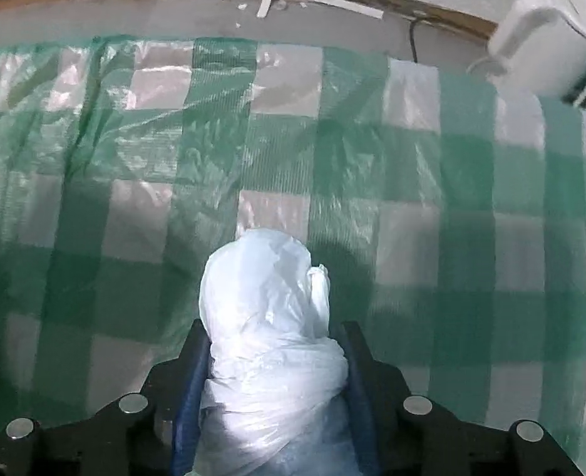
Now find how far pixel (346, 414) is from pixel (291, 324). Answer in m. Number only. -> 0.027
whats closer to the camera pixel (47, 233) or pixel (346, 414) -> pixel (346, 414)
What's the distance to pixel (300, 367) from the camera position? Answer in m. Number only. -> 0.090
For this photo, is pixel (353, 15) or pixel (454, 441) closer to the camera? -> pixel (454, 441)
